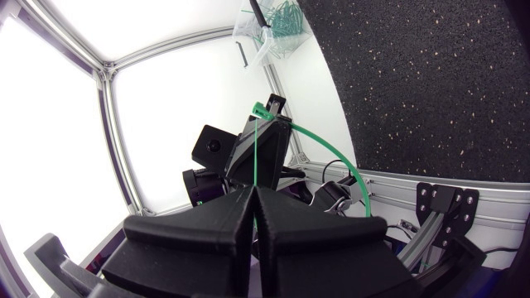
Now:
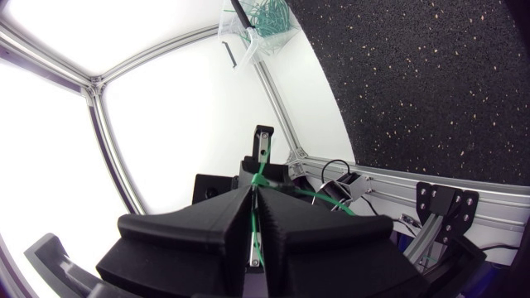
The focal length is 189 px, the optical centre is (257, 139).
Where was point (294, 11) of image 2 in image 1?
[307, 16]
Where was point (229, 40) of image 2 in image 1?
[243, 41]
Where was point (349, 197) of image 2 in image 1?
[348, 197]
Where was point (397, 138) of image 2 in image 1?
[398, 140]
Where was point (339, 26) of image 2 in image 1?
[349, 31]
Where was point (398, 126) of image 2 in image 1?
[400, 127]
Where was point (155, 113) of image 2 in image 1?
[163, 104]
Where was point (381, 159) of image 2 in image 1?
[382, 162]
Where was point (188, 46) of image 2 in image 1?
[202, 44]
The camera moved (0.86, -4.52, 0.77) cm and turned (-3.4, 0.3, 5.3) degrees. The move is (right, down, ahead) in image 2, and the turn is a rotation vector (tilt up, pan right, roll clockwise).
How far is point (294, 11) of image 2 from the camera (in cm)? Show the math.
Match in image 1: (307, 16)
Lens distortion: too large to triangulate
Depth by eye ≈ 43.3 cm
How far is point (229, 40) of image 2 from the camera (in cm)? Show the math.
Match in image 1: (243, 41)
Lens distortion: too large to triangulate
Depth by eye ≈ 77.6 cm
